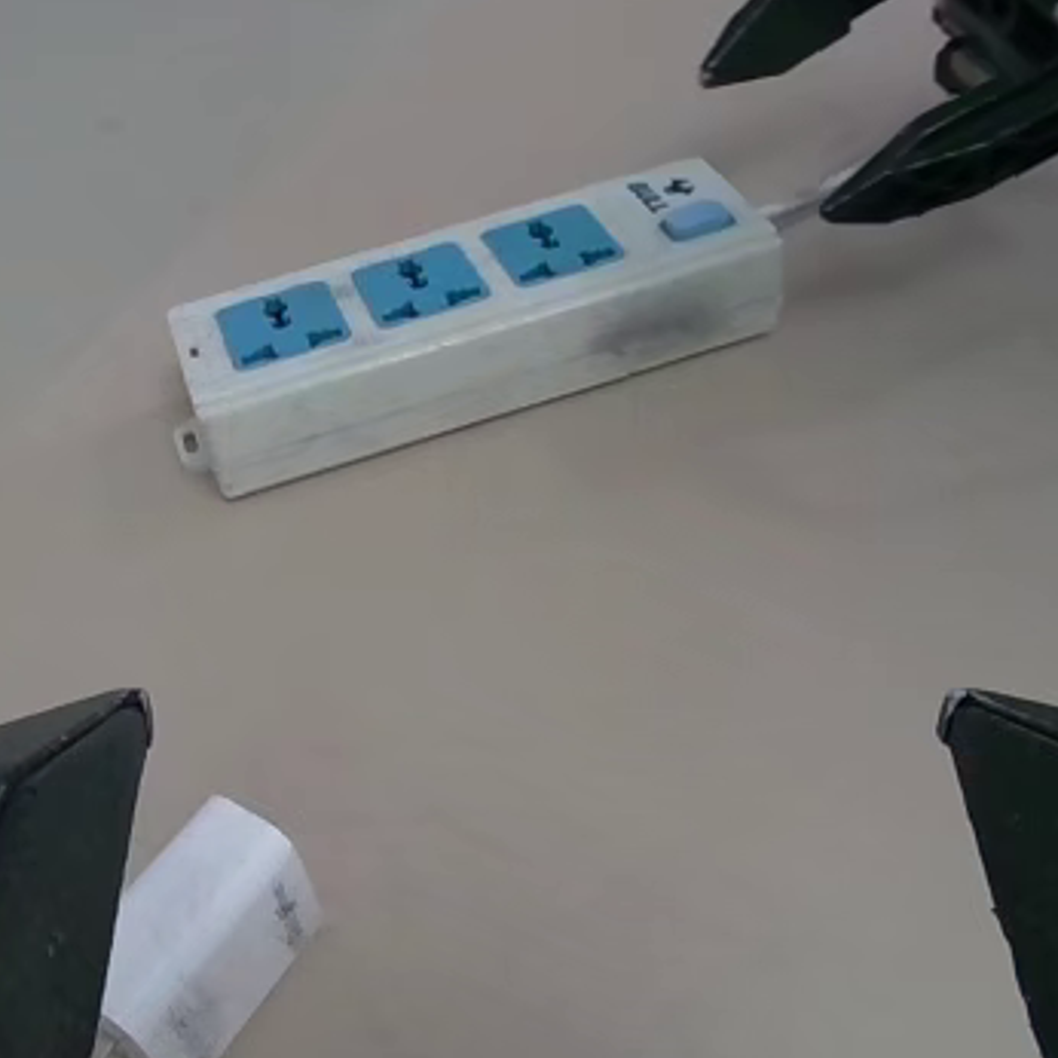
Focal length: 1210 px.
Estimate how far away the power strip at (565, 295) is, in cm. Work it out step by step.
Real size: about 16.9 cm
Edge pixels: (194, 406), (777, 233)
Size in the image = sqrt((777 - 194)^2 + (406 - 233)^2) = 608 px
Distance from the camera = focal length * real size / size in the image = 1210 * 16.9 / 608 = 33.6 cm
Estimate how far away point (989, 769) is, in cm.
9.4
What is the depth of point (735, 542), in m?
0.302
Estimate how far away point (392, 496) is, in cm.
33.1
